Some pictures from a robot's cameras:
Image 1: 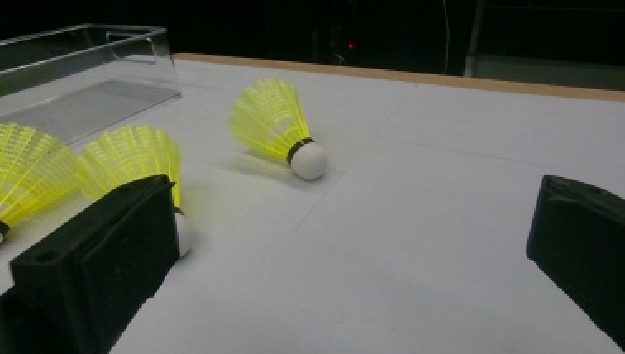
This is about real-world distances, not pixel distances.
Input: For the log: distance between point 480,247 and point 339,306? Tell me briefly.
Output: roughly 3.5 in
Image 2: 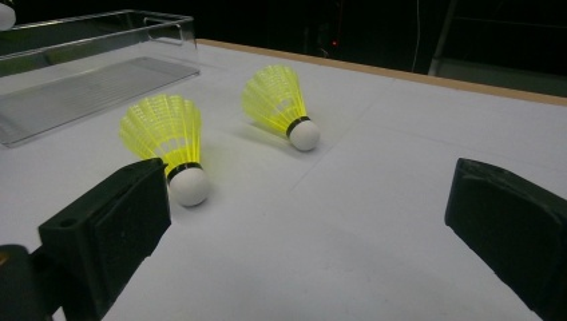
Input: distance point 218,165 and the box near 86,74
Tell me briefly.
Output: About 8.0 in, straight-line.
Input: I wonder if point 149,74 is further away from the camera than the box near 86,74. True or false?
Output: true
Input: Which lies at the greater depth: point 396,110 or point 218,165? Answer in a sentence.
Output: Point 396,110 is further.
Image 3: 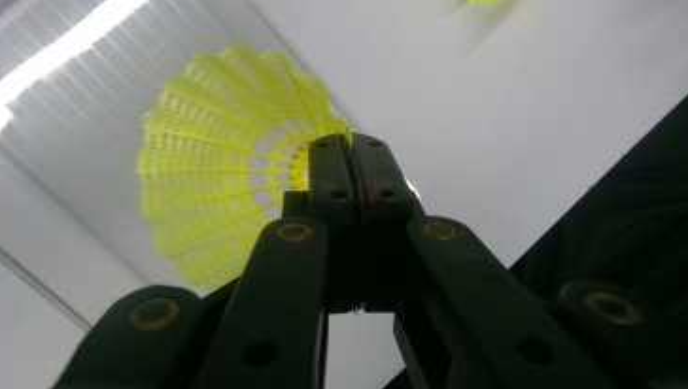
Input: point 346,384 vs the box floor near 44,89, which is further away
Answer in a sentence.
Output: The farther one is point 346,384.
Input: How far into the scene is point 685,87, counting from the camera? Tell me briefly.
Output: Estimated at 13.1 in.
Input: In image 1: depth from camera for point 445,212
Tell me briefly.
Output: Maybe 8.8 in.
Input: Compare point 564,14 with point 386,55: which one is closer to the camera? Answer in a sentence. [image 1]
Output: The closer one is point 564,14.
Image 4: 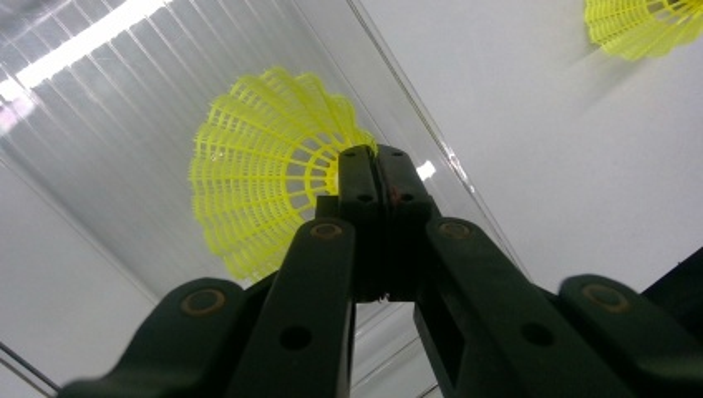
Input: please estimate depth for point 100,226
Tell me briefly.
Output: Roughly 7.0 in.
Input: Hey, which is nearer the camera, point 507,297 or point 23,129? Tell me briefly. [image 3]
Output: Point 507,297.
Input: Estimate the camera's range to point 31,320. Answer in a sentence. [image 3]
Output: It's roughly 9.3 in from the lens.
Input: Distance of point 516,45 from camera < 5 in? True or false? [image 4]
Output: false
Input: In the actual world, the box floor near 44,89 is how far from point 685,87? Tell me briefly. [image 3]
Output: Close to 17.8 in.
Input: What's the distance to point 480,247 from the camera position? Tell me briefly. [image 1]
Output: 7.8 in or so.
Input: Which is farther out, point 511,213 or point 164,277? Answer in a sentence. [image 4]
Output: Point 511,213 is the farther one.
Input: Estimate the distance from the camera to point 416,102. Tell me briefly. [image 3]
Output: About 11.1 in from the camera.
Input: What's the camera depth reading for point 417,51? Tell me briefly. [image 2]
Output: Somewhere near 57.5 in.
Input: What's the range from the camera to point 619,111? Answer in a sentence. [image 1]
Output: It's 13.1 in away.
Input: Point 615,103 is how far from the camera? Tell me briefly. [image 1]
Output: Estimated at 13.7 in.
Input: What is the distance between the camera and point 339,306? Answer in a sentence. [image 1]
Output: Its depth is about 6.8 in.
